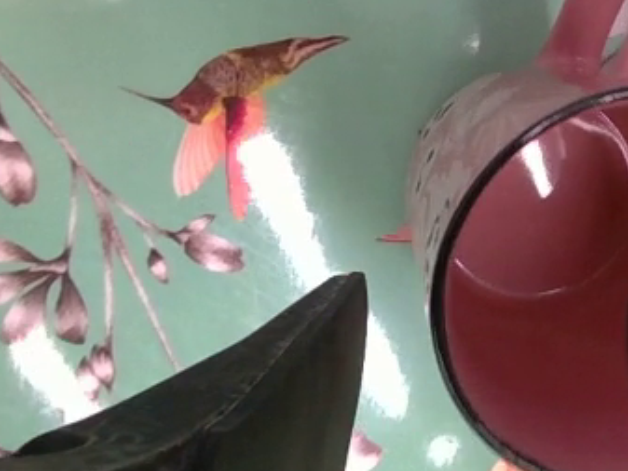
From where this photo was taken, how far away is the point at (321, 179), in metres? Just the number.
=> 0.27
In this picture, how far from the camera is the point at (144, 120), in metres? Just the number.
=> 0.27
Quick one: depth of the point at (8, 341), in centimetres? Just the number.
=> 29
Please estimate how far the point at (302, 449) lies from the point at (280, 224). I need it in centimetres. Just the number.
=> 17
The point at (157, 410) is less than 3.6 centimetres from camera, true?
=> No.
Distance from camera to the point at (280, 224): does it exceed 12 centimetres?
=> Yes.
